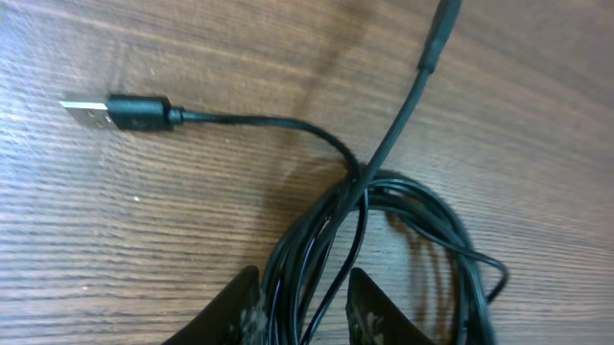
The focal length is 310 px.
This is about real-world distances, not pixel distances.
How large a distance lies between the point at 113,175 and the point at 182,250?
0.115 feet

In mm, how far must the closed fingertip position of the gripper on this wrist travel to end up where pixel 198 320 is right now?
40

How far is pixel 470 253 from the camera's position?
0.148 m

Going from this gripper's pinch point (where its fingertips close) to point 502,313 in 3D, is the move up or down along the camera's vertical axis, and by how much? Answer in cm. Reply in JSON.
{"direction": "down", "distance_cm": 5.0}

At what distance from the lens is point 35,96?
0.096 metres

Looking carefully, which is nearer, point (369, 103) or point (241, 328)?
point (241, 328)

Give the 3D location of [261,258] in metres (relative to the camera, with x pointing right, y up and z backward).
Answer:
(-0.019, -0.034, -0.125)

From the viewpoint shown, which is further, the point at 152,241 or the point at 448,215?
the point at 448,215

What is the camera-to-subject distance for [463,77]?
16.6 cm

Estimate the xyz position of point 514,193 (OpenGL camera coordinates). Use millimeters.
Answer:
(124, -12, -185)

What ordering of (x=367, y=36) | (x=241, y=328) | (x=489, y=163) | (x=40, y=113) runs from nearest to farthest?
(x=241, y=328), (x=40, y=113), (x=367, y=36), (x=489, y=163)

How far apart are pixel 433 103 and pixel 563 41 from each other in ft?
0.396

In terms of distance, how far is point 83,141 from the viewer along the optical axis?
0.101 meters

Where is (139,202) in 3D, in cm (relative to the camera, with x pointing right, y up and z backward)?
(-5.9, -1.0, -10.8)

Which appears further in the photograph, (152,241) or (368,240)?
(368,240)

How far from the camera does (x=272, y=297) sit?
11.6cm

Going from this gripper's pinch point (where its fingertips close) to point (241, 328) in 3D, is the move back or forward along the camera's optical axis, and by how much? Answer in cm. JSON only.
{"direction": "back", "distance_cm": 2.4}

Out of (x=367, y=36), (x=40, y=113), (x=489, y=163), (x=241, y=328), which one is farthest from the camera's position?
(x=489, y=163)

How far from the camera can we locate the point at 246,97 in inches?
4.78

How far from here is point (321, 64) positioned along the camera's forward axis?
134 mm

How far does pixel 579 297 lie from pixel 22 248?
308mm

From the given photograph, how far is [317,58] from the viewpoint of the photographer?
0.133 metres

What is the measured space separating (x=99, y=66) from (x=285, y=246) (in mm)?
90

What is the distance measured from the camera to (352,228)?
14.1 centimetres

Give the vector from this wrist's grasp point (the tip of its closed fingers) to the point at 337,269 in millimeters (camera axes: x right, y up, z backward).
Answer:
(14, -9, -43)

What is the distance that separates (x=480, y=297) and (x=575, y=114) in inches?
5.80
